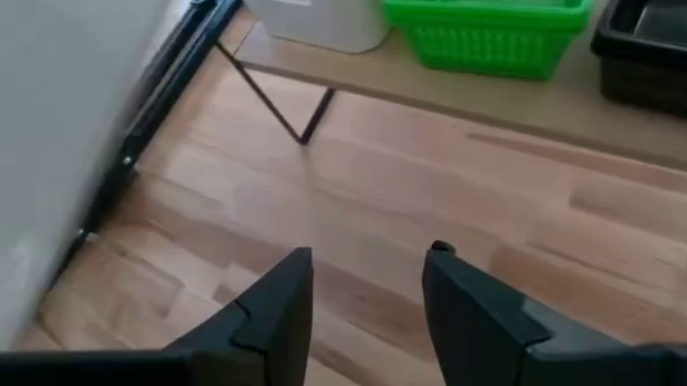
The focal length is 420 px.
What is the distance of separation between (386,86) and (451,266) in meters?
0.247

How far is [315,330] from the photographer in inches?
15.88

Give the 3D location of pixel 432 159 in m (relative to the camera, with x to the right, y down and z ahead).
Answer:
(0.095, -0.036, 0.447)

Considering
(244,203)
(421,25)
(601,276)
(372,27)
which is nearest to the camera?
(421,25)

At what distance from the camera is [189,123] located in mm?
579

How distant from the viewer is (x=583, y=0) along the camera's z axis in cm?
21.6

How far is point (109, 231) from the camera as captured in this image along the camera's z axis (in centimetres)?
53.5

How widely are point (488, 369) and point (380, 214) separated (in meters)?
0.366

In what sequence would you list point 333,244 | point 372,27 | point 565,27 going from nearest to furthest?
point 565,27 < point 372,27 < point 333,244

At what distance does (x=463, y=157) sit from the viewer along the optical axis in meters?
0.438

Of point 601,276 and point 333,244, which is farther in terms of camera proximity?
point 333,244

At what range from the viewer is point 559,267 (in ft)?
1.205

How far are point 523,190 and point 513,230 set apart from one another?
42mm

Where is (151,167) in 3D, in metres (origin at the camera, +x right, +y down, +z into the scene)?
(-0.264, -0.035, 0.564)

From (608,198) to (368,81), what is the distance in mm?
244

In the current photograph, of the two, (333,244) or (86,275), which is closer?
(333,244)

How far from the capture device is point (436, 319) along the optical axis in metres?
0.095

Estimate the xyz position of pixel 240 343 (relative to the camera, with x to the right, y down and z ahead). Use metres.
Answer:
(-0.014, 0.021, 0.058)

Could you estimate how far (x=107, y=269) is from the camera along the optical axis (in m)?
0.510

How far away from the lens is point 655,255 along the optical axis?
0.350 m

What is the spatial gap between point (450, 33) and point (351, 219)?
231 mm

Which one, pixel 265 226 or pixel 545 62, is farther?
pixel 265 226

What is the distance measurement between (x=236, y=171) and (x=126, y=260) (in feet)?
0.580
